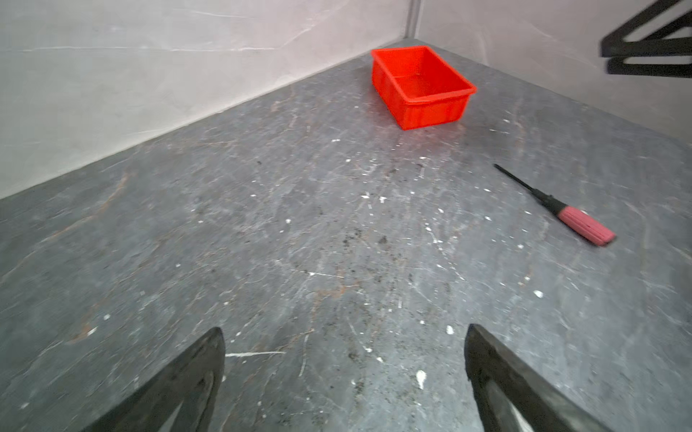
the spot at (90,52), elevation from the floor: 13 cm.
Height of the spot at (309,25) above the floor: 9 cm.
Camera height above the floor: 26 cm.
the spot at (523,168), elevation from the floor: 0 cm.
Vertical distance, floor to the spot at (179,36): 12 cm.
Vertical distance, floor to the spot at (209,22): 13 cm.
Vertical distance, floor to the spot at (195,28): 13 cm.
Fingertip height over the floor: 15 cm.
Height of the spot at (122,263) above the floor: 0 cm.
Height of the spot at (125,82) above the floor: 9 cm.
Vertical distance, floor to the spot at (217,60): 8 cm.
